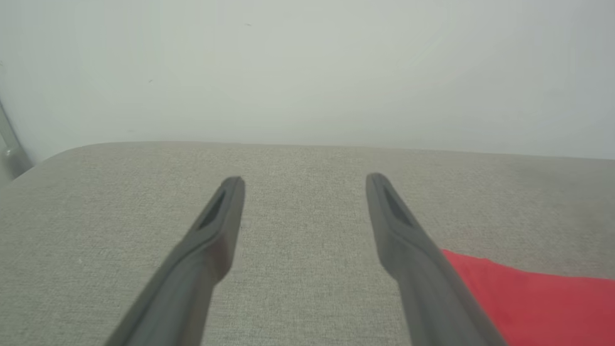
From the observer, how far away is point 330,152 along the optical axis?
49.2 centimetres

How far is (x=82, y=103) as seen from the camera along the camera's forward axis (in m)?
0.668

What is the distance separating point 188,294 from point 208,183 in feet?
1.131

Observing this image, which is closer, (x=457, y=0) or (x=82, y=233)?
(x=82, y=233)

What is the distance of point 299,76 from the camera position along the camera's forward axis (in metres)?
0.622

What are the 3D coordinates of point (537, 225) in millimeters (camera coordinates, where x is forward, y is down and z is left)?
(335, 60, -260)

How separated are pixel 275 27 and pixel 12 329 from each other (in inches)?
21.51

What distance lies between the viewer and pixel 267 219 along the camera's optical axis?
33.8 centimetres

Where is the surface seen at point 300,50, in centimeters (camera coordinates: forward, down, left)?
(59.5, -24.1, 1.4)

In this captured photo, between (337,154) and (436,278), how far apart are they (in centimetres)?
42.1

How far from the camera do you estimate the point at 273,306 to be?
0.833ft

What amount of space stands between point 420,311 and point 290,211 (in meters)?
0.290

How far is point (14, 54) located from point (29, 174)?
368 millimetres

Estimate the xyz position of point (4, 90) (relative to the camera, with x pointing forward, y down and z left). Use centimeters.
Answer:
(66.1, -18.0, 66.2)

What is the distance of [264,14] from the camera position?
563 mm

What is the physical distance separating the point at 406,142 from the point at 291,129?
26.4 centimetres

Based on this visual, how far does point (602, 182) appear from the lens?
429mm

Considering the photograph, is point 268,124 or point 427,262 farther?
point 268,124

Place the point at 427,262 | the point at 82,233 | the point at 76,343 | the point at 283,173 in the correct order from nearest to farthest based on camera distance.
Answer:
the point at 427,262, the point at 76,343, the point at 82,233, the point at 283,173

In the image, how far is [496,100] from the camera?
0.641 meters

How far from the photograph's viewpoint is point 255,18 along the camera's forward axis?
56.7 cm

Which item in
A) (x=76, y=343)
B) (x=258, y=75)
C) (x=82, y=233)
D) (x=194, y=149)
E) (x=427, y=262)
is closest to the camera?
(x=427, y=262)

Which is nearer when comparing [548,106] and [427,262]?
[427,262]
